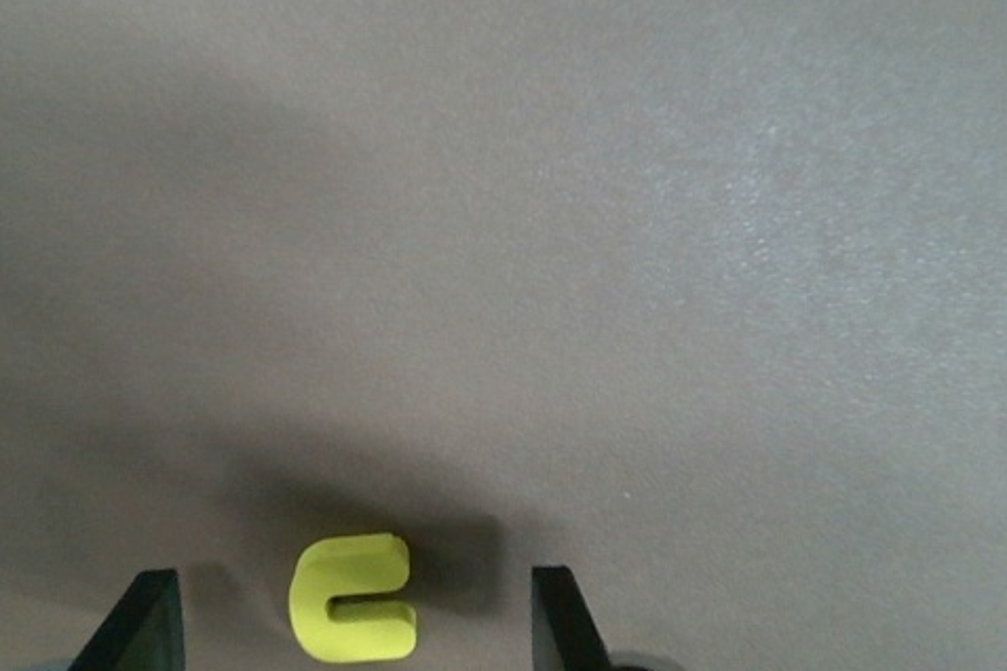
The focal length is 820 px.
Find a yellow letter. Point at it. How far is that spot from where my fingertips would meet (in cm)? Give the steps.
Where the fingertips would meet: at (356, 596), depth: about 16.4 cm
Yellow letter: at (353, 596), depth: about 16.5 cm
Forward = object depth - fingertip depth = 16.5 - 16.4 = 0.1 cm
Right of the fingertips: about -0.1 cm
Down from the fingertips: about 0.0 cm
Total distance = sqrt(forward^2 + right^2 + down^2) = sqrt(0.1^2 + (-0.1)^2 + 0.0^2) = 0.1 cm
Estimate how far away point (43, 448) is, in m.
0.163
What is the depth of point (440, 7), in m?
0.150
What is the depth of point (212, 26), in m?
0.151
